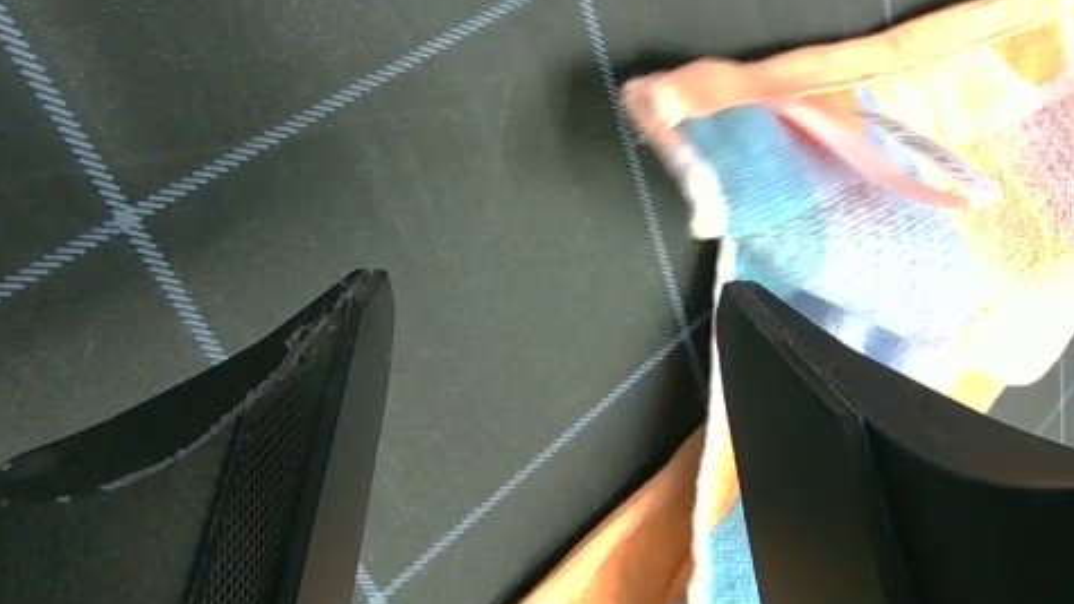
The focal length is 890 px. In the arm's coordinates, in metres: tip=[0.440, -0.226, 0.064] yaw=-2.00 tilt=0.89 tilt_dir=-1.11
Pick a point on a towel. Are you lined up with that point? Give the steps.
Towel: at (925, 182)
Where the gripper would land, going straight down: (416, 231)
Error right in the picture ≈ 0.129 m
Error up in the picture ≈ 0.000 m
Picture right, in the arm's axes = (cos(yaw), sin(yaw)) = (cos(-2.00), sin(-2.00)) = (-0.416, -0.909)
Picture up, in the arm's axes = (-sin(yaw), cos(yaw)) = (0.909, -0.416)
Move = error right × picture right + error up × picture up = 0.129 × (-0.416, -0.909) + 0.000 × (0.909, -0.416) = (-0.054, -0.117) m
Goal = tip + move = (0.440, -0.226) + (-0.054, -0.117) = (0.386, -0.343) m
Length of the move = √((-0.054)² + (-0.117)²) = 0.129 m
Lined up (within 0.02 m)? 0.129 ≥ 0.02, so no
